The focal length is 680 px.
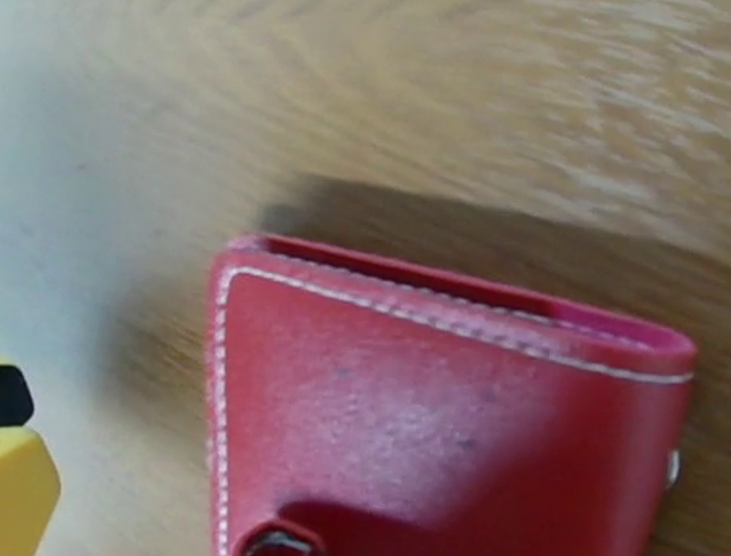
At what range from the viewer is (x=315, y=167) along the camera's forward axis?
0.11 metres

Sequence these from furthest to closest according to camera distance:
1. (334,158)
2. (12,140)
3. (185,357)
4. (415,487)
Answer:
(12,140)
(185,357)
(334,158)
(415,487)

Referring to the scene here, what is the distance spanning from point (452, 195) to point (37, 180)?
0.13 metres

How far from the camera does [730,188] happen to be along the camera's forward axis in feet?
0.24

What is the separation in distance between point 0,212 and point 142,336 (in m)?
0.09

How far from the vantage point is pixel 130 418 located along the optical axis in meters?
0.16

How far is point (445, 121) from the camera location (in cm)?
9.7

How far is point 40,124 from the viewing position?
0.559 ft

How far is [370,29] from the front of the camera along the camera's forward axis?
0.10 meters

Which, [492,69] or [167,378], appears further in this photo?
[167,378]

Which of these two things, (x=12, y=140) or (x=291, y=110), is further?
(x=12, y=140)

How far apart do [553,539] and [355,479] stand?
0.03 meters

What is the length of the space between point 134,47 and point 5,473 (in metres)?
0.10

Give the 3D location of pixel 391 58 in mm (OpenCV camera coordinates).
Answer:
(4, -34, 102)

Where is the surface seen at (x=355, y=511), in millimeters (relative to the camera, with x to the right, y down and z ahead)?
(-2, 33, 93)

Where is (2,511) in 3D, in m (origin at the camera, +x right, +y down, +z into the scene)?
(-0.068, 0.042, 0.106)

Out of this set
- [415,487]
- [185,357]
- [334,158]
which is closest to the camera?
[415,487]

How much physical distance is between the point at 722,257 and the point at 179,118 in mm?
105

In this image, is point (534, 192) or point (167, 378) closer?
point (534, 192)

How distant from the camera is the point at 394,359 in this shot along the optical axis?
0.09m

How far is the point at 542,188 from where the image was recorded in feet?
0.29

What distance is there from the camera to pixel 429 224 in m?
0.10

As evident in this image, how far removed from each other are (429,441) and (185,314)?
0.07m
